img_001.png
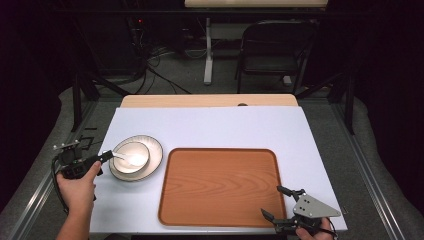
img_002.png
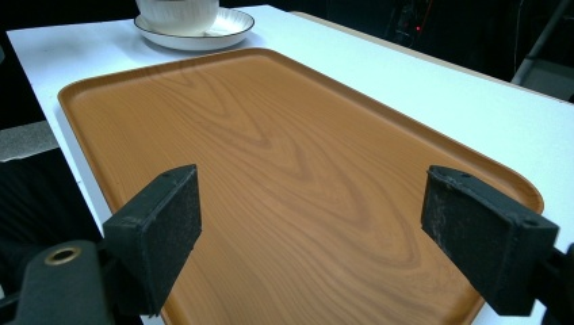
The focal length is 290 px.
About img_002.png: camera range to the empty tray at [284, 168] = 234 mm
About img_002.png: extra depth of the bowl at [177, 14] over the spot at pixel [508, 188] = 150 mm
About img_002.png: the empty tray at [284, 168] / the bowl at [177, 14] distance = 287 mm
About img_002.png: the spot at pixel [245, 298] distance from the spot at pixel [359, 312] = 59 mm
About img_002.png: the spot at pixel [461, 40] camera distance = 1286 mm
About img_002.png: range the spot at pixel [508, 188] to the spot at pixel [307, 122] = 177 mm
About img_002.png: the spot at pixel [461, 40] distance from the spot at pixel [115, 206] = 1523 mm
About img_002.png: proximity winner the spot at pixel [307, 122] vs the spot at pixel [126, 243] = the spot at pixel [126, 243]
